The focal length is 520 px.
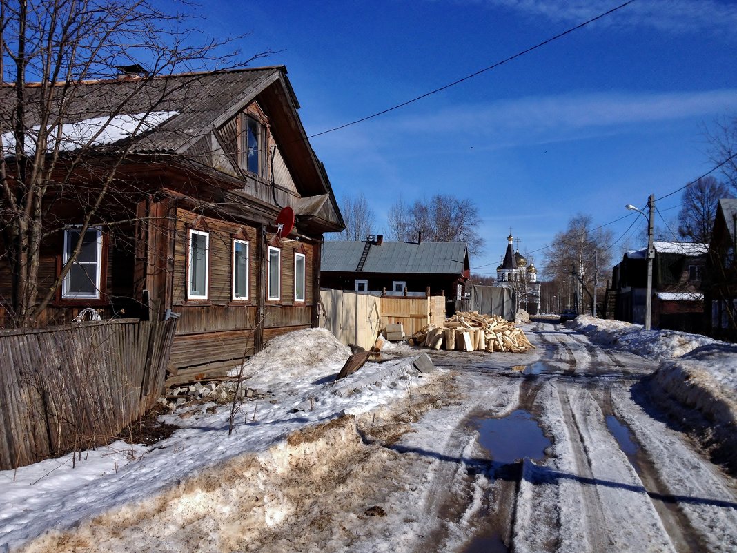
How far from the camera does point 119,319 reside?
6.79m

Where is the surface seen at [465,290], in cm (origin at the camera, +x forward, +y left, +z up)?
(4422, -827, -118)

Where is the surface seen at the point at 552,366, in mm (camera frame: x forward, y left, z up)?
(15703, -5570, -2738)

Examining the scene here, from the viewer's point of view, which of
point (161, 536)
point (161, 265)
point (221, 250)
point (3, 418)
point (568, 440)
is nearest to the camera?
point (161, 536)

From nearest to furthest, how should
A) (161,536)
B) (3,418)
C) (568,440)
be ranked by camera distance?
(161,536), (3,418), (568,440)

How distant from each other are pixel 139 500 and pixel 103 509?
0.26 metres

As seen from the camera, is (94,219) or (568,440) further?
(94,219)

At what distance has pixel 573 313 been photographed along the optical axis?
59375 millimetres

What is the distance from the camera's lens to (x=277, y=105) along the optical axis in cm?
1334

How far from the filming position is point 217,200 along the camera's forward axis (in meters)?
10.8

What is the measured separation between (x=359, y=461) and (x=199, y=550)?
2.40 meters

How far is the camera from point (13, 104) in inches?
250

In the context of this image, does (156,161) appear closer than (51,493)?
No

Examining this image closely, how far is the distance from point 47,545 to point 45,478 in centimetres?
167

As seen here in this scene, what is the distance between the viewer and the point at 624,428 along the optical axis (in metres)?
8.05

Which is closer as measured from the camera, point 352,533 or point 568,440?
point 352,533

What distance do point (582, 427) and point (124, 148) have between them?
7.62m

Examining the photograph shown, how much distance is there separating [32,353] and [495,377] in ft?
34.5

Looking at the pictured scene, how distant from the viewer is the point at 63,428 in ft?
18.6

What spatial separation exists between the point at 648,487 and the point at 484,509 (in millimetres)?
1933

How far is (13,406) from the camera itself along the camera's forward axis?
5.08m

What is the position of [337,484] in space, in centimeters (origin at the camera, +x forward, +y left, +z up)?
(537, 32, -215)

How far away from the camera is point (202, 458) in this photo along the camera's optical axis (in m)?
5.31
